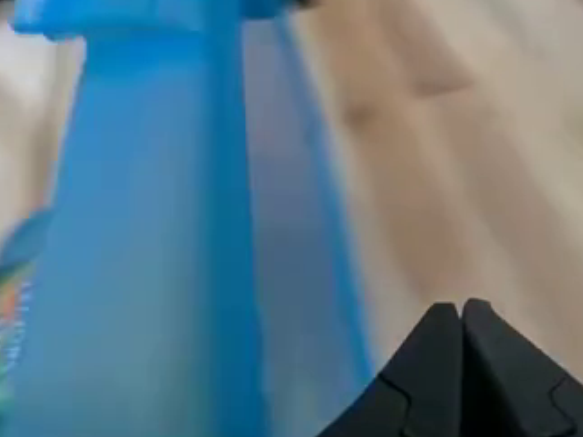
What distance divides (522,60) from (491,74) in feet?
0.077

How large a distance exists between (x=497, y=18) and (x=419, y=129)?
4.64 inches

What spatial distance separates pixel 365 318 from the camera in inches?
10.44

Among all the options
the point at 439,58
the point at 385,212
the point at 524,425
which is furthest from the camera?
the point at 439,58

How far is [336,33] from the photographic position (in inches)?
16.34

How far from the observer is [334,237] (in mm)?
299

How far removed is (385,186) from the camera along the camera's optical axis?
31.2cm

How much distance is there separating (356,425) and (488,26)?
376 millimetres

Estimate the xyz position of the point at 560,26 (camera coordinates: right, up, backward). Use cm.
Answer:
(17.7, 12.8, -36.3)

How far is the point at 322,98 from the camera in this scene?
37.4cm

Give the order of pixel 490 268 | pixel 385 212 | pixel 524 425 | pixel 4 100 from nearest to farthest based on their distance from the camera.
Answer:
1. pixel 524 425
2. pixel 490 268
3. pixel 385 212
4. pixel 4 100

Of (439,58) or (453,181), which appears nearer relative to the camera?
(453,181)

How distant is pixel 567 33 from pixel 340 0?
0.170m

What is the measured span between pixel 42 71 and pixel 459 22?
0.310 metres

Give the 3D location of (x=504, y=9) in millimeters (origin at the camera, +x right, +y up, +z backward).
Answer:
(148, 145, -388)

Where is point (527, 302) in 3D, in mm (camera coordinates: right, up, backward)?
(106, -38, -247)

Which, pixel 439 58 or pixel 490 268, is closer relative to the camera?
pixel 490 268

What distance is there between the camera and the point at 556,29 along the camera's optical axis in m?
0.361

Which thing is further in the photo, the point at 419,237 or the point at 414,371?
the point at 419,237

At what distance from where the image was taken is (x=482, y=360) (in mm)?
76

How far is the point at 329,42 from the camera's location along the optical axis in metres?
0.410

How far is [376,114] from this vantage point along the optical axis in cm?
35.1

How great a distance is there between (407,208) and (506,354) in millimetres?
226
